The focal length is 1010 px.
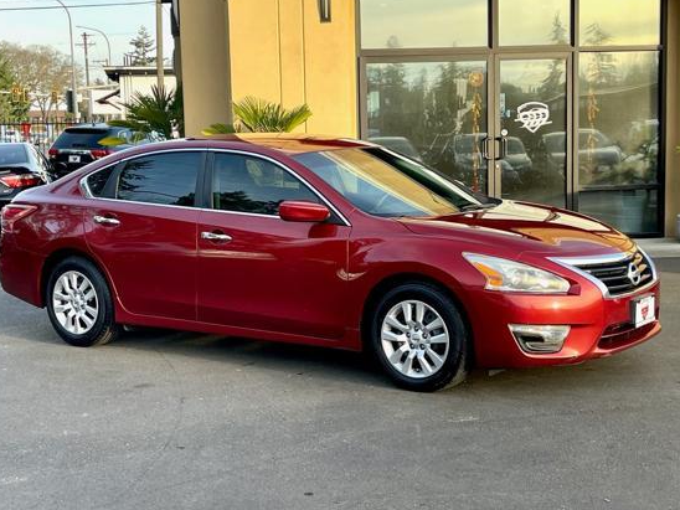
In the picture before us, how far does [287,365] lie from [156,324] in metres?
1.03

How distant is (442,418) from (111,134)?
1917cm

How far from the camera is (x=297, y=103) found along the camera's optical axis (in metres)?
12.9

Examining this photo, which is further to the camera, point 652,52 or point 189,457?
point 652,52

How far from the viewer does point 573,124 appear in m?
13.1

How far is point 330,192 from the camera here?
261 inches

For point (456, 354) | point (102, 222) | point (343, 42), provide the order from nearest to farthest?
1. point (456, 354)
2. point (102, 222)
3. point (343, 42)

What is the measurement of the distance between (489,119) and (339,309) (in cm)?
712

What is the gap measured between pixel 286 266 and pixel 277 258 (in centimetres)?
9

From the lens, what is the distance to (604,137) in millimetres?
13225

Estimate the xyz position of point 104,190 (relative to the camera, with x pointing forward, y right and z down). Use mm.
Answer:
(7646, -1792, -492)

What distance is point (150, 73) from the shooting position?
6011 centimetres

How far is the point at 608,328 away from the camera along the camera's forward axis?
19.9ft

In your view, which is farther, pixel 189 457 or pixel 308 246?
pixel 308 246

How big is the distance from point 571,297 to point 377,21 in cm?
786

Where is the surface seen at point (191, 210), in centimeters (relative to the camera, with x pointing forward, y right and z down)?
(714, -105, -32)

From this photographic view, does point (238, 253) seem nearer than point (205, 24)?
Yes

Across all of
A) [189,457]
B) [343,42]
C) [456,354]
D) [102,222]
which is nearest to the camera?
[189,457]

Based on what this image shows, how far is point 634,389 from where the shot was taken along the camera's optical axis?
6.31 m

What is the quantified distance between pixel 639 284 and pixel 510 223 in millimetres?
895

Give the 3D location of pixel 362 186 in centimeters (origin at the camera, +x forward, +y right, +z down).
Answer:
(688, 16, -47)

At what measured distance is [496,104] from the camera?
13.0 meters

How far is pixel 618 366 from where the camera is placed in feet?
22.5
